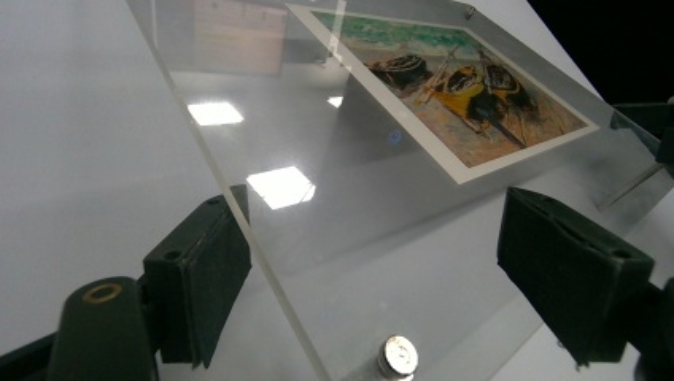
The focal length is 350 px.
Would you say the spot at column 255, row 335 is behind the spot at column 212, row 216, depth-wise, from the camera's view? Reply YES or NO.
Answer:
YES
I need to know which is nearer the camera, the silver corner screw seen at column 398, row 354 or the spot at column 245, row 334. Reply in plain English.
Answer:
The silver corner screw seen at column 398, row 354 is closest.
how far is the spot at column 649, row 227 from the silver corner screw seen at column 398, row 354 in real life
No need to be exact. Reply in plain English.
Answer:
The distance is about 39 cm.
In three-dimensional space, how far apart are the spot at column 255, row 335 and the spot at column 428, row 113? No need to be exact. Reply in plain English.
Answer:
Approximately 11 cm.
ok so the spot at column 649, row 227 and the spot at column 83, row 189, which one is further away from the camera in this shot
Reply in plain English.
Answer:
Probably the spot at column 649, row 227.
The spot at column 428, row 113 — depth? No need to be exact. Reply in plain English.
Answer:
Close to 15 cm.
